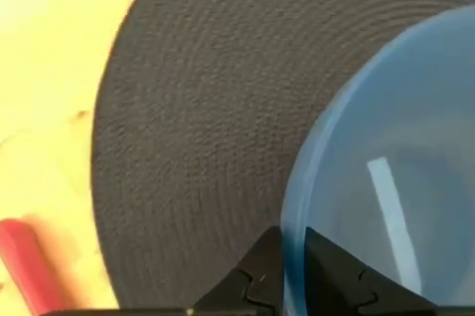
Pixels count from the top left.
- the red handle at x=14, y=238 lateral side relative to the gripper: left
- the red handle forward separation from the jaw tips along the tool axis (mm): 39
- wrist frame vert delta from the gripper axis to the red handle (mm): down: 24
